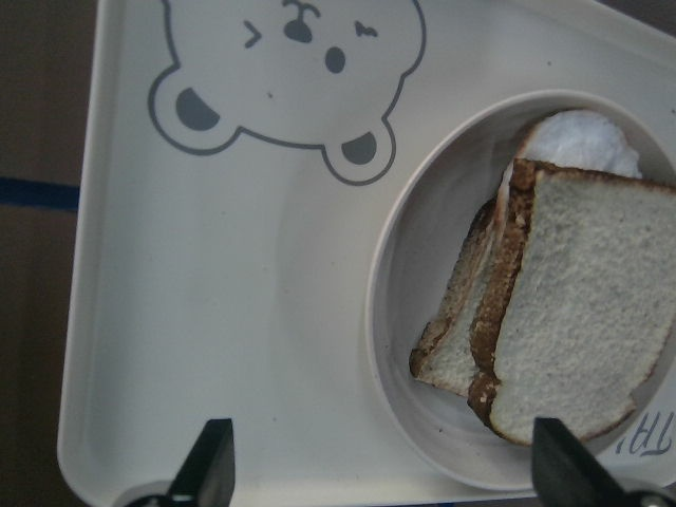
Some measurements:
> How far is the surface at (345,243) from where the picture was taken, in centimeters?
22.5
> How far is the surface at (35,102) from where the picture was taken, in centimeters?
17.7
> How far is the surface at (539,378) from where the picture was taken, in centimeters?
22.6
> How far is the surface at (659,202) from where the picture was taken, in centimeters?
21.7
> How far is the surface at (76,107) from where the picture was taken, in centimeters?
18.1
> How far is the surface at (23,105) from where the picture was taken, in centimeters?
17.6
